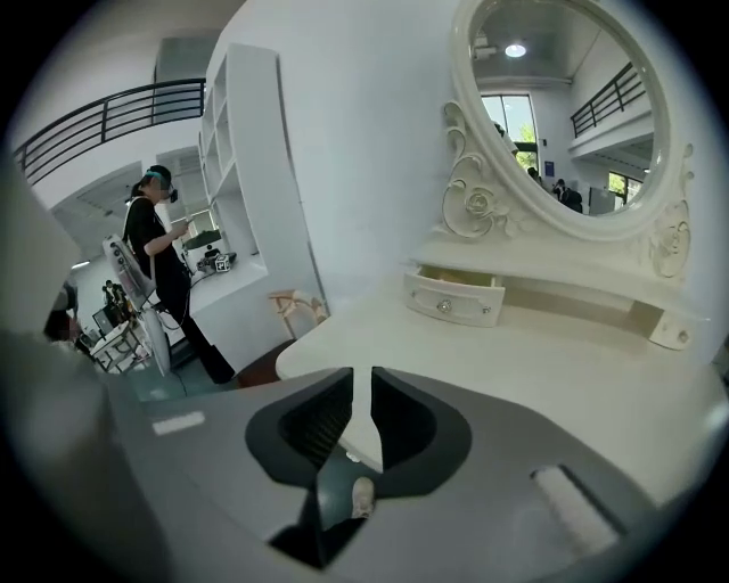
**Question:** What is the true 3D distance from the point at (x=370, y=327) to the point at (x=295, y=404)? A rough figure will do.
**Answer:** The distance separating the point at (x=370, y=327) and the point at (x=295, y=404) is roughly 27 cm.

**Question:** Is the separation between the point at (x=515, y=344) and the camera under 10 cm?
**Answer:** no

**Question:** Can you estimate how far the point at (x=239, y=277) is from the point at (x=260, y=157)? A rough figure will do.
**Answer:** The point at (x=260, y=157) and the point at (x=239, y=277) are 58 cm apart.

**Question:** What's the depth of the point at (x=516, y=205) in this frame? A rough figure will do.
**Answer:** The distance between the lens and the point at (x=516, y=205) is 29 cm.

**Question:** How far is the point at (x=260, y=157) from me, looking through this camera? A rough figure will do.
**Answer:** The distance between the lens and the point at (x=260, y=157) is 57 cm.

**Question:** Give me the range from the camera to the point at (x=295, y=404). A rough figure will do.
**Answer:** The camera is separated from the point at (x=295, y=404) by 7 cm.

